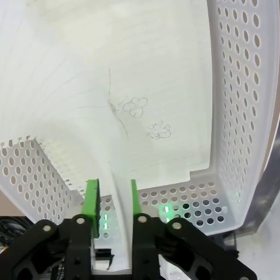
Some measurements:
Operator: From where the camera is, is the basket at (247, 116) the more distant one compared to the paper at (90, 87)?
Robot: no
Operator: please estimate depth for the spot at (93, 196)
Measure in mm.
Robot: around 125 millimeters
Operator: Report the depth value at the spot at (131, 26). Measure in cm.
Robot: around 14.2 centimeters
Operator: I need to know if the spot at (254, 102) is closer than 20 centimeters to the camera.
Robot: yes
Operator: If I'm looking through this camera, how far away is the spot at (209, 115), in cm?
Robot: around 19.6 centimeters
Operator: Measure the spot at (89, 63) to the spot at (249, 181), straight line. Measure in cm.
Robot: around 16.3 centimeters
